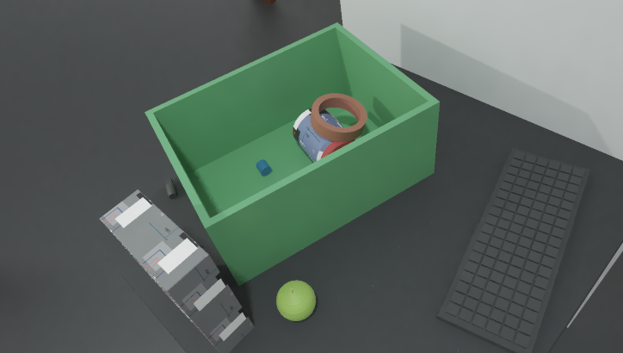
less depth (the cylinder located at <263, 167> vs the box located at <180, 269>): The box
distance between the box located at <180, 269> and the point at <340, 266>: 29.7 cm
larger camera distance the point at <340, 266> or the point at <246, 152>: The point at <246, 152>
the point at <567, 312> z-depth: 64.4 cm
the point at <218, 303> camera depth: 59.8 cm
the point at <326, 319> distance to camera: 69.0 cm
